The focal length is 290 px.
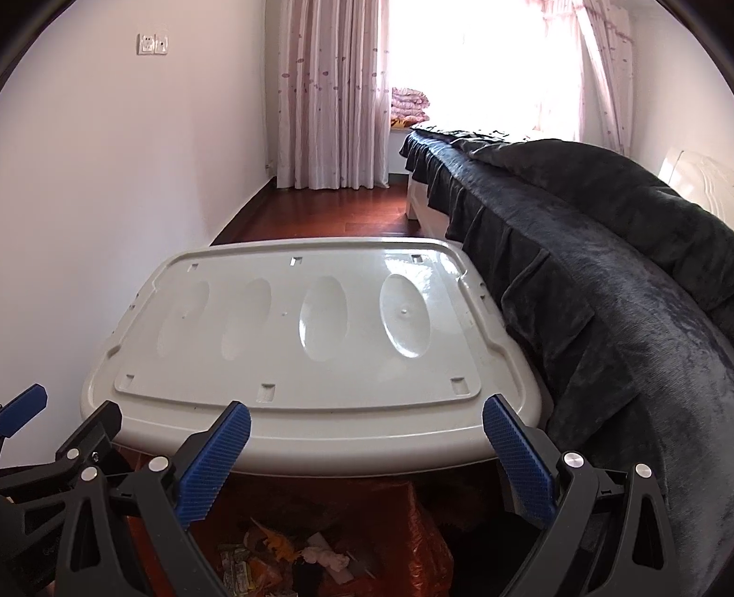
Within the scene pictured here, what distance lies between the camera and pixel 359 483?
26.4 cm

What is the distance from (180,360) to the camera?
13.12 inches

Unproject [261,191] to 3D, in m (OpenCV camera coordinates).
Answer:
(-0.707, -0.736, 1.780)

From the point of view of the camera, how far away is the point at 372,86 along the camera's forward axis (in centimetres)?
155.4

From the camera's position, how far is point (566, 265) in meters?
0.305

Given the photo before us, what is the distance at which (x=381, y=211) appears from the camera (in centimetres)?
169.8

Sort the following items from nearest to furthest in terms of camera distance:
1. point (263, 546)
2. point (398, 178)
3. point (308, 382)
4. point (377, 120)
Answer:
point (308, 382) < point (263, 546) < point (377, 120) < point (398, 178)

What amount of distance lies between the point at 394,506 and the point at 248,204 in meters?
1.697

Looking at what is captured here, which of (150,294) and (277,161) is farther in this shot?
(277,161)

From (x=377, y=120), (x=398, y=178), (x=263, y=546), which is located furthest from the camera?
(x=398, y=178)

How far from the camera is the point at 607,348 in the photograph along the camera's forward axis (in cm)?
22.5

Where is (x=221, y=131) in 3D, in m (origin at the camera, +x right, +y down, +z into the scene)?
(-0.695, -0.824, 1.104)

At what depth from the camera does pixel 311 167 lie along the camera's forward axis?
187.9 centimetres

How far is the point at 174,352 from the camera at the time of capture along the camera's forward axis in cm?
34.3

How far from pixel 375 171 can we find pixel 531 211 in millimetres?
1748

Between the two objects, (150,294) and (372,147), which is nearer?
(150,294)

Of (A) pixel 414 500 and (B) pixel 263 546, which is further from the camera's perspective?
(B) pixel 263 546

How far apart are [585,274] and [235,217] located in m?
1.545

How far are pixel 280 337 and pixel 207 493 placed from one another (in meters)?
0.323

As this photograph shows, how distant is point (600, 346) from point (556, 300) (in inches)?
3.95

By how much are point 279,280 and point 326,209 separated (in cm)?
132.4

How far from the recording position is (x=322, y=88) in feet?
5.069

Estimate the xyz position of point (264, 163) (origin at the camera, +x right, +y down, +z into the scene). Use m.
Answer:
(-0.720, -0.974, 1.818)
